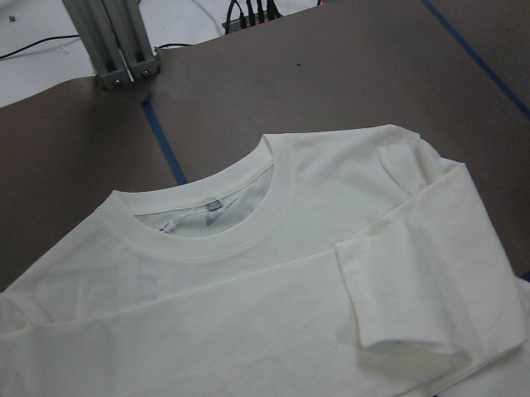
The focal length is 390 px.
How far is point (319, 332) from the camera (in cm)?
33.9
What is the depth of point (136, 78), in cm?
42.5
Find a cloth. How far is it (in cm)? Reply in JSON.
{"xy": [330, 283], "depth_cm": 35.8}
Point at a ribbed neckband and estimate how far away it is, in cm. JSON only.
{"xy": [118, 210], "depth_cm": 37.6}
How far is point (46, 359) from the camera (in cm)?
31.7
